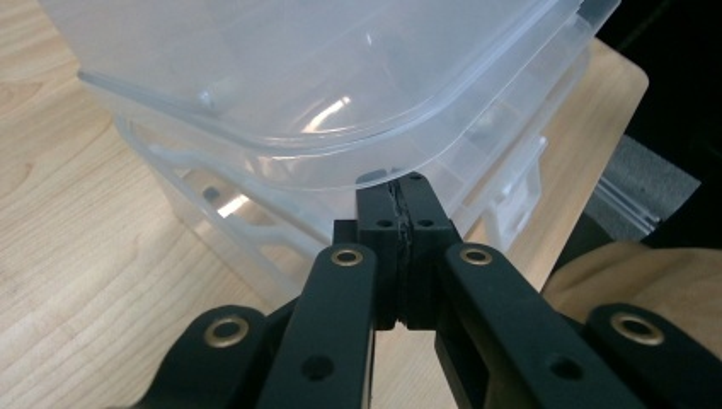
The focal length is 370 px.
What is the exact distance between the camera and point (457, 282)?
0.229ft

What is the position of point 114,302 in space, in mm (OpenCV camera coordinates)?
(-160, 64, 239)

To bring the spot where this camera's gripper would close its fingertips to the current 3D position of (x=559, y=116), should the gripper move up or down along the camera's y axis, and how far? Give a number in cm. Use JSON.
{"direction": "up", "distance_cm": 9.4}

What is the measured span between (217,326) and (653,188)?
1.642 m

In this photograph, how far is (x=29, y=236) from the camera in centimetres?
24.6

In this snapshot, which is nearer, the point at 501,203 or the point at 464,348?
the point at 464,348

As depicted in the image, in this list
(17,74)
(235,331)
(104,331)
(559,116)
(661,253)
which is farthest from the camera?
(559,116)

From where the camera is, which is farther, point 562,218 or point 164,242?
point 562,218

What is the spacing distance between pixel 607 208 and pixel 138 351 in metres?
1.423

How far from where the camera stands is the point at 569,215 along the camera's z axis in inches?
13.84

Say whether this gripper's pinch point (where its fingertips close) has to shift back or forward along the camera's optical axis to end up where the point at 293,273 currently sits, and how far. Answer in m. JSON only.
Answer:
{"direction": "forward", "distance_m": 0.165}

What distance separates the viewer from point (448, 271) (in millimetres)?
74

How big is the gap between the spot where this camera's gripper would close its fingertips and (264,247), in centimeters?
18.7

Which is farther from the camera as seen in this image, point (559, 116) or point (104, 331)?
point (559, 116)

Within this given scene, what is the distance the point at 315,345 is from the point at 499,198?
0.673 ft

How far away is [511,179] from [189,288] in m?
0.225

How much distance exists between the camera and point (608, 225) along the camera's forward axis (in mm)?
1231

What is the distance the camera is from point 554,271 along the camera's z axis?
38.7 centimetres

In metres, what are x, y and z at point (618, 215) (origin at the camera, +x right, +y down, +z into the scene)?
(0.879, 0.037, 1.252)

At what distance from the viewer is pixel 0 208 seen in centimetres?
25.0

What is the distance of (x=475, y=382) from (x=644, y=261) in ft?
1.264

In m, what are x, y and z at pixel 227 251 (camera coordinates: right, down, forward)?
(-0.097, 0.034, 0.266)

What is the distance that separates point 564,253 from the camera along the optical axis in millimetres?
404

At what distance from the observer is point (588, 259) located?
15.52 inches

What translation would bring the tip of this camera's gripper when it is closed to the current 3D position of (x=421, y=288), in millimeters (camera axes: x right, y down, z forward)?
(9, 24, -21)

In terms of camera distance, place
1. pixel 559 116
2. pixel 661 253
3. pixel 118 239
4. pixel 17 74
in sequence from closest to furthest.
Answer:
pixel 118 239, pixel 17 74, pixel 661 253, pixel 559 116

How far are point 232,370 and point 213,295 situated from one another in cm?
22.2
